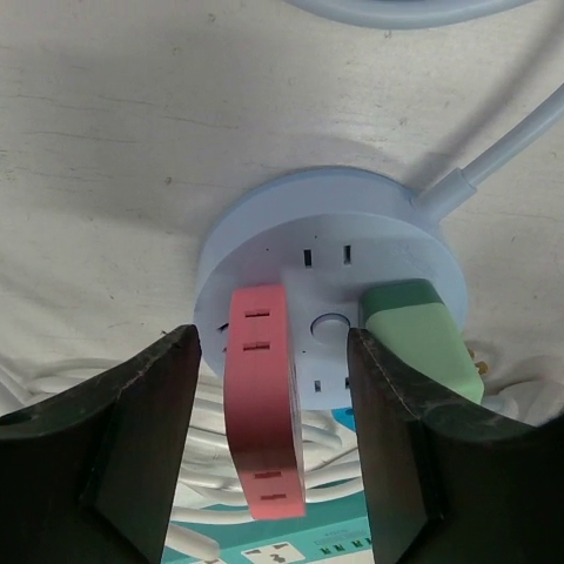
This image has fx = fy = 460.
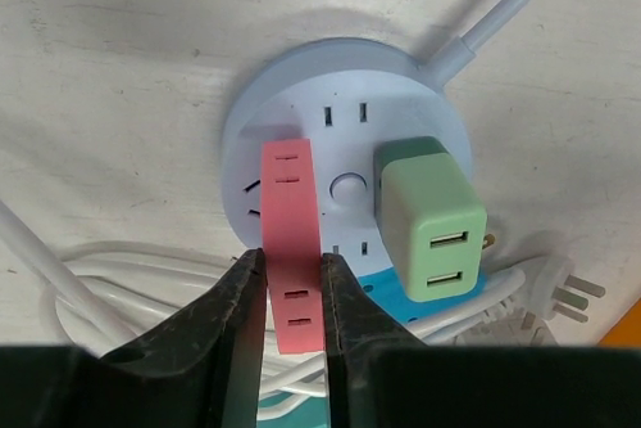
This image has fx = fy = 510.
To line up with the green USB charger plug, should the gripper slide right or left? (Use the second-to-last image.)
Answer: right
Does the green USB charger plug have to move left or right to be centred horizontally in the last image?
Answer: left
